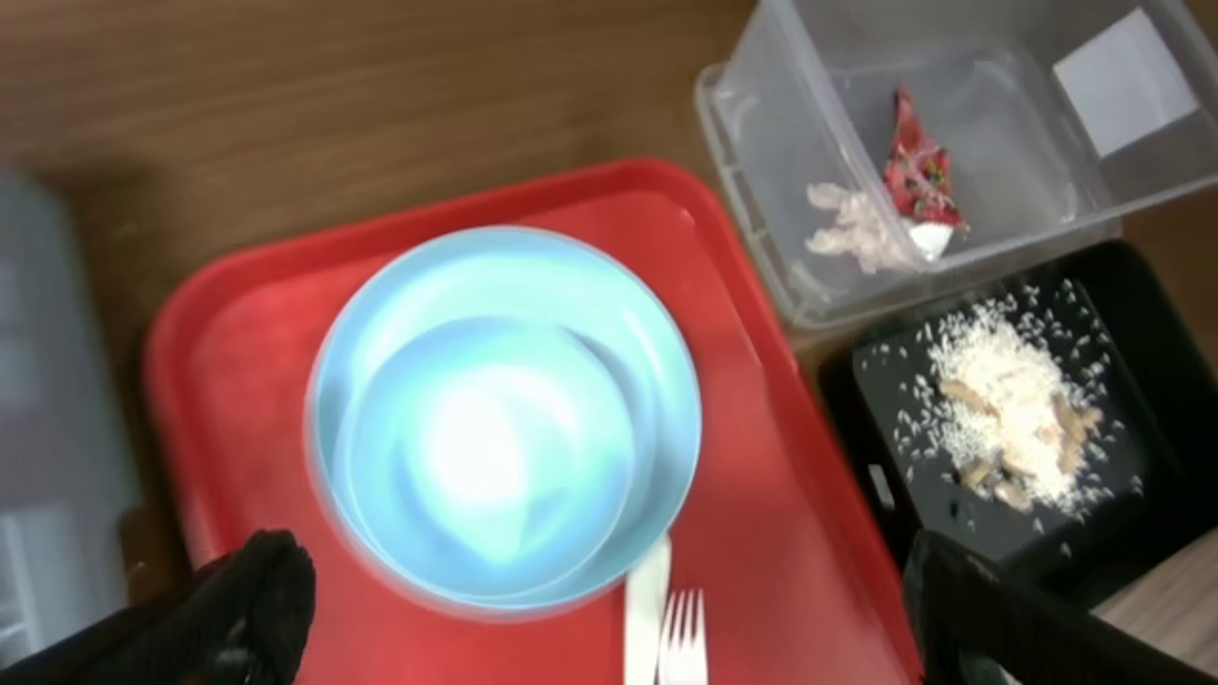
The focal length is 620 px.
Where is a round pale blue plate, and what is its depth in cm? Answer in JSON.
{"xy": [514, 273], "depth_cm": 32.4}
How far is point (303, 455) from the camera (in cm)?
28.2
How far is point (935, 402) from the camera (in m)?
0.381
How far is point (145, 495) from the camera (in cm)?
25.8
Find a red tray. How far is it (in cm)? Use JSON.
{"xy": [775, 539], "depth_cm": 32.8}
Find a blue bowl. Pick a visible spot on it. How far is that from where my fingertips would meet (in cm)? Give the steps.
Where the fingertips would meet: pixel (604, 563), depth ≈ 9.5 cm
Blue bowl: pixel (484, 469), depth ≈ 29.7 cm
Ahead = object depth − fingertip depth = 29.7 − 9.5 = 20.2 cm
Right of the fingertips ≈ -6.0 cm
Down from the fingertips ≈ 2.6 cm
Total distance = √(ahead² + right² + down²) = √(20.2² + (-6.0)² + 2.6²) = 21.2 cm
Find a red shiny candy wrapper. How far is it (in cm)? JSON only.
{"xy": [920, 160], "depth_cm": 39.8}
